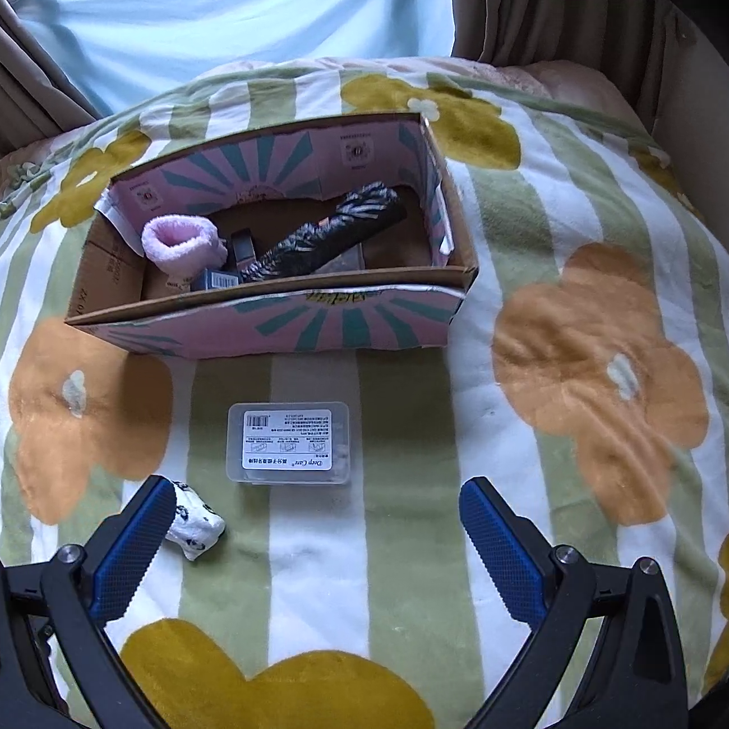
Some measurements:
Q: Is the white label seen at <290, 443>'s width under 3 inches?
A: yes
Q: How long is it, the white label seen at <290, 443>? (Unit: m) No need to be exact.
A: 0.06
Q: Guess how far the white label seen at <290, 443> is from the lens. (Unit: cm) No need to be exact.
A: 23
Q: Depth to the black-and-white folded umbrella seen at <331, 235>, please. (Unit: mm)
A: 256
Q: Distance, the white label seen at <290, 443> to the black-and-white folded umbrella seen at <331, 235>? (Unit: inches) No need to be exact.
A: 6
